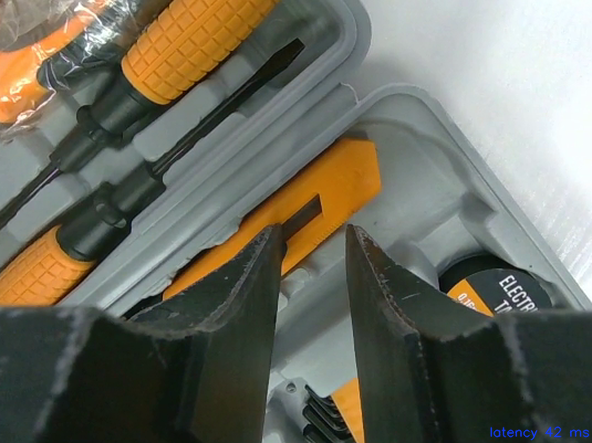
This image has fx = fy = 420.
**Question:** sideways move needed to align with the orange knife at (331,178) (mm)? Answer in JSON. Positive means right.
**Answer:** {"right_mm": 9}

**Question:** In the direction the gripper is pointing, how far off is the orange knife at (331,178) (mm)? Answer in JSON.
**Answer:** {"estimate_mm": 13}

